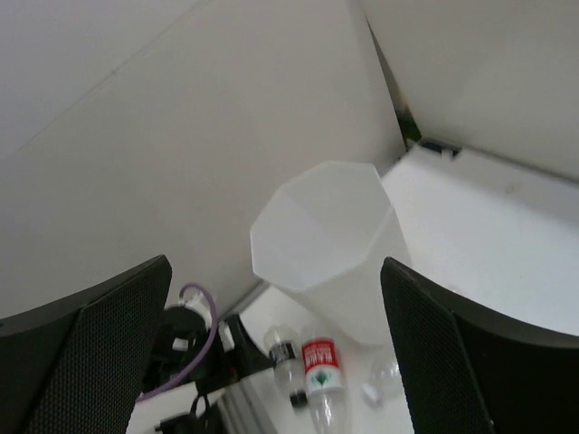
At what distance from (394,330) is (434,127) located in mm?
820

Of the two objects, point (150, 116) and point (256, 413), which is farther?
point (256, 413)

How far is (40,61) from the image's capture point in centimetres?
50.6

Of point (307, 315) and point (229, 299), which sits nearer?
point (307, 315)

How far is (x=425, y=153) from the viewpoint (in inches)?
33.72

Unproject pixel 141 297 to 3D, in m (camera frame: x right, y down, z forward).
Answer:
(-0.051, 0.026, 0.122)

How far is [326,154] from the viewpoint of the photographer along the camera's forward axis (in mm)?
839

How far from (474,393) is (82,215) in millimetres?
711

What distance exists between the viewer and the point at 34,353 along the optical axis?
0.234ft

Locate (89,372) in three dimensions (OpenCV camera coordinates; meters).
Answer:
(-0.052, 0.039, 0.090)

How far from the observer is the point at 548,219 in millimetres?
610

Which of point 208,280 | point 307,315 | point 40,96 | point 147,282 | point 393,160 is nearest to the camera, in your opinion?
point 147,282

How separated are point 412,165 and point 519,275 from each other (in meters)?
0.368

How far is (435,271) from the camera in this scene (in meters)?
0.664

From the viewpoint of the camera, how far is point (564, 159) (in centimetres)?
60.3

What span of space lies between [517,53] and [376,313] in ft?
1.427

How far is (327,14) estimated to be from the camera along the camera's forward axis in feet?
2.202
